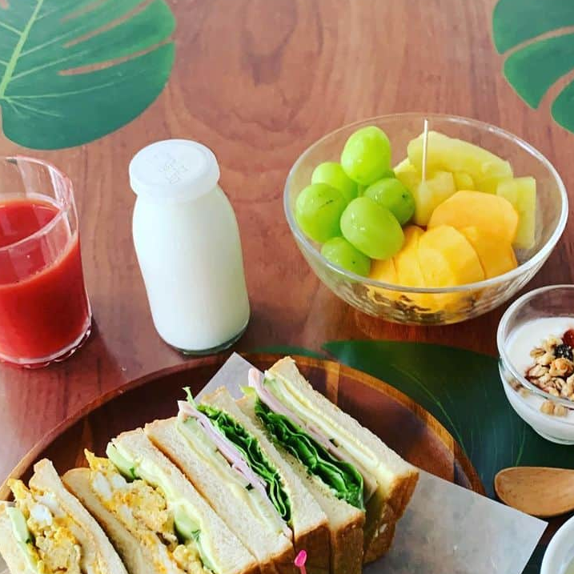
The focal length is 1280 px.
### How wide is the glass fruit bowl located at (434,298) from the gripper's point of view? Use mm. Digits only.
146

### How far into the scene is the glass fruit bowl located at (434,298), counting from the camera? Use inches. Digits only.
25.8

